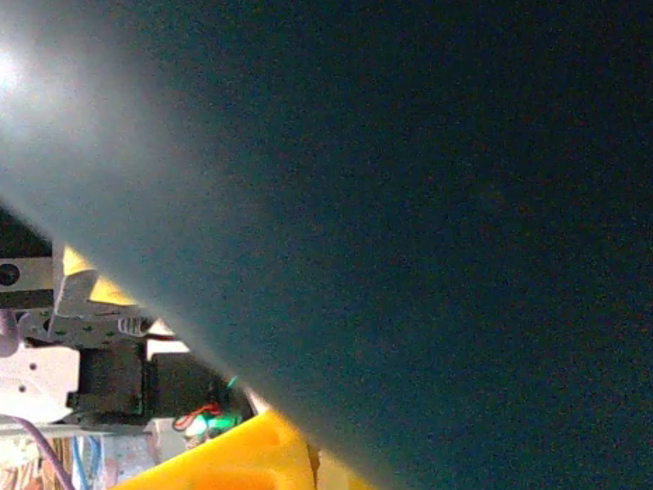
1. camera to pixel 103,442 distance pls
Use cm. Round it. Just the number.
81
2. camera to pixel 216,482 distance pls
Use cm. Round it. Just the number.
7
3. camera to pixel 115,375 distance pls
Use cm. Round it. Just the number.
47
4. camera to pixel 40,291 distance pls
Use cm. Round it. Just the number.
15
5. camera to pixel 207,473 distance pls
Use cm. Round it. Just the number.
7
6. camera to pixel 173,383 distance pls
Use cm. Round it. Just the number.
52
